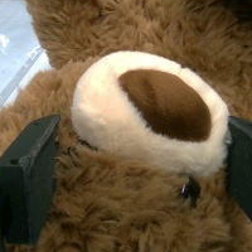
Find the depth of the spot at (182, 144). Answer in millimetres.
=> approx. 92 millimetres
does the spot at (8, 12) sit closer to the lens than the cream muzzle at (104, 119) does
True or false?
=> false
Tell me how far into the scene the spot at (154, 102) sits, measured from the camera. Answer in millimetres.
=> approx. 97 millimetres
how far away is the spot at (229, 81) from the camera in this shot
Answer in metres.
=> approx. 0.16 metres
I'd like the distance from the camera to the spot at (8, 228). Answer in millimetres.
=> approx. 68 millimetres
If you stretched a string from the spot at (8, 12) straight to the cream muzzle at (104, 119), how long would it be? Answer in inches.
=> approx. 12 inches
